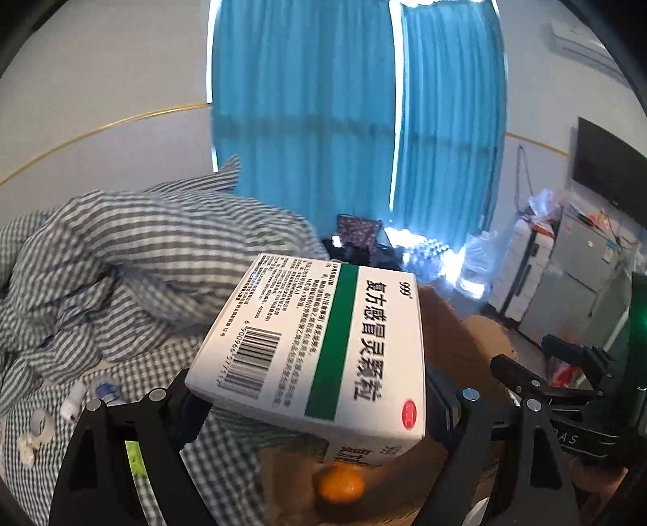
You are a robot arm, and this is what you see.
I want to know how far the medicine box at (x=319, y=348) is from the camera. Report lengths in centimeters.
Roughly 8.1 cm.
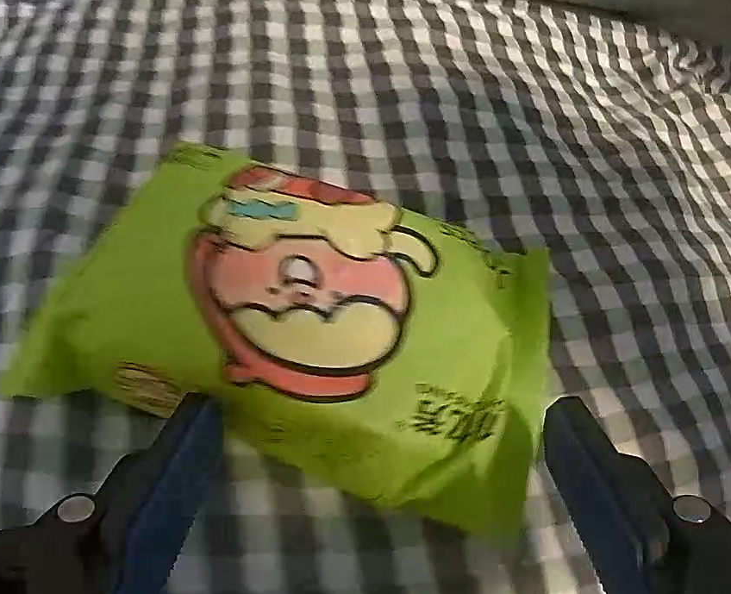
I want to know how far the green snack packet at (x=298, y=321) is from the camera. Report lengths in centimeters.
Roughly 12.2 cm.
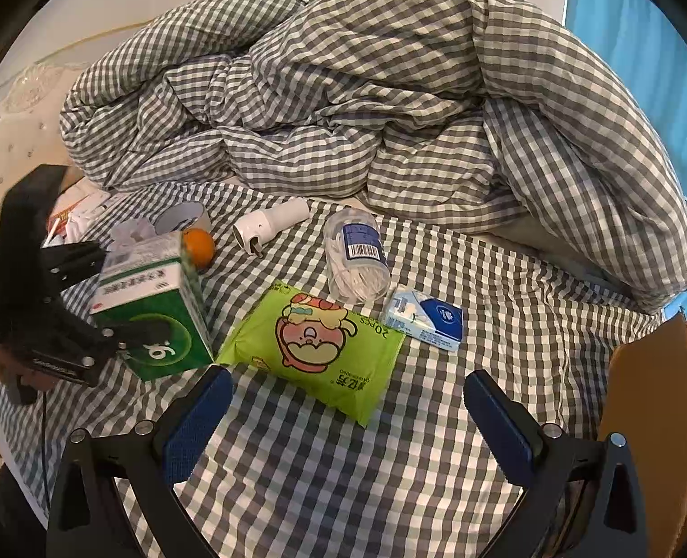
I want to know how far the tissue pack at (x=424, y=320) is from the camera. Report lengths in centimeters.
Roughly 23.3 cm.
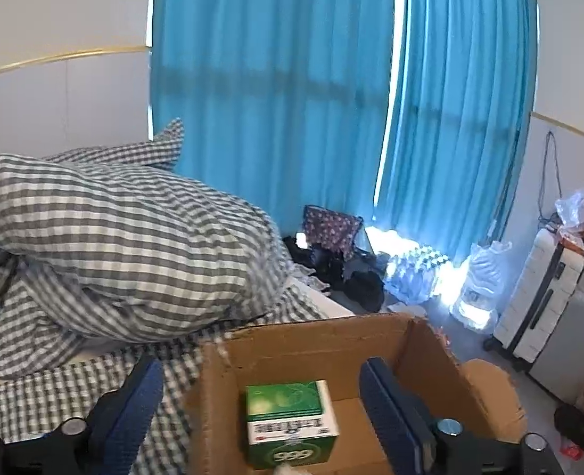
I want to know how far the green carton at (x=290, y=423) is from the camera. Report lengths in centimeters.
Roughly 29.9 cm.
